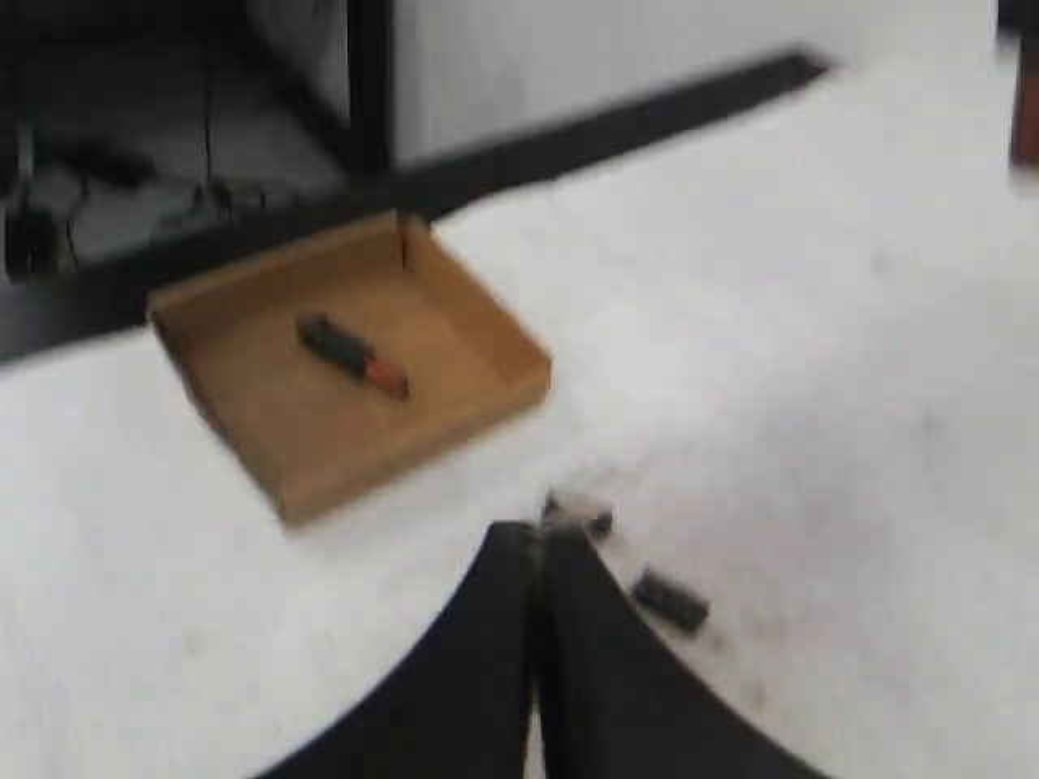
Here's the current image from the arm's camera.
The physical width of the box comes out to sixteen centimetres.
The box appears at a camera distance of thirty-nine centimetres.
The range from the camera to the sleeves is thirty-seven centimetres.
